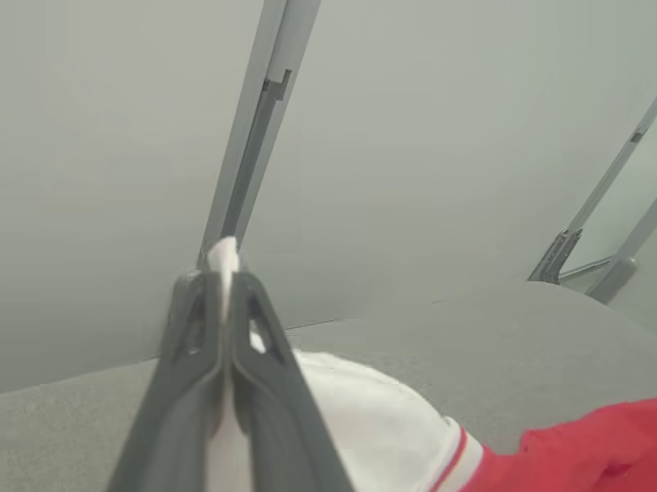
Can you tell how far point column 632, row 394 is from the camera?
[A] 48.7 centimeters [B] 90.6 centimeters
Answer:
[A]
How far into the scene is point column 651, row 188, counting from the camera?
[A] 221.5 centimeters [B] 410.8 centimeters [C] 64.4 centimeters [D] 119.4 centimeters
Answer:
[D]
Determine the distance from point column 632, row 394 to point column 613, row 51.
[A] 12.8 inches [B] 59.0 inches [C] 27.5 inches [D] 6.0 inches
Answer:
[C]
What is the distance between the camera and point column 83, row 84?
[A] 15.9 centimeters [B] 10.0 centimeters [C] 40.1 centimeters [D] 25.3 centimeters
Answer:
[C]
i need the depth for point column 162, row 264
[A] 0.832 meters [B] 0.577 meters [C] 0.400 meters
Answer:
[B]
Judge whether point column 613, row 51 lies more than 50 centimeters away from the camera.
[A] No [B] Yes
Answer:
[B]
